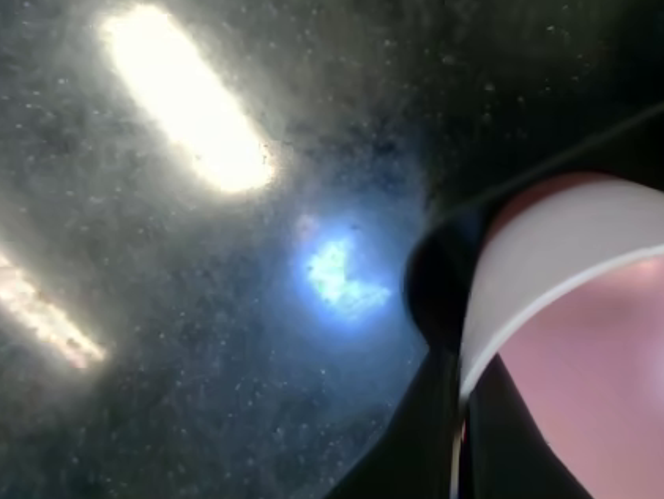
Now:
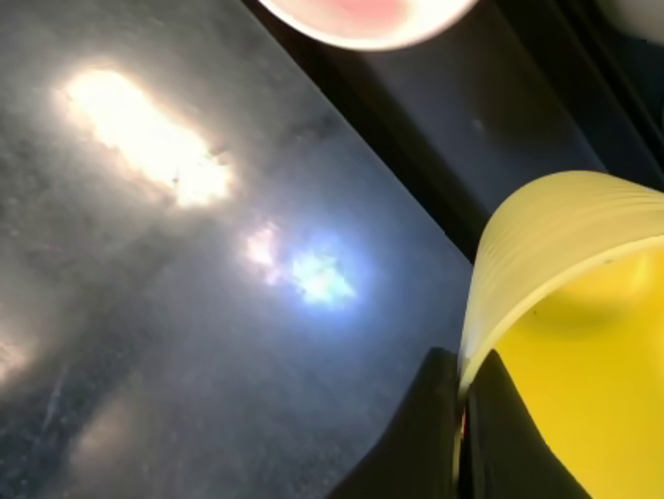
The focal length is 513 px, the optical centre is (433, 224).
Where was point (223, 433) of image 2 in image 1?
out of view
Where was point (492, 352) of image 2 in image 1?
on the gripper
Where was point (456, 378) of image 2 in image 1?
on the gripper
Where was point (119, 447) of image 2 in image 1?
out of view
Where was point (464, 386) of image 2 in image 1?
on the gripper
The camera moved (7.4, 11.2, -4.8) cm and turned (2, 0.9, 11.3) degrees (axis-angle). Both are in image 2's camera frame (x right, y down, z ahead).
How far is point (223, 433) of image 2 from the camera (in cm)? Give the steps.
Same point in image 1: out of view, so can't triangulate
Depth by eye ≈ 26.1 cm
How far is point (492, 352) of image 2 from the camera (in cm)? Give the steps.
Same point in image 1: it moves with the camera, so can't triangulate
Depth by eye ≈ 9.2 cm
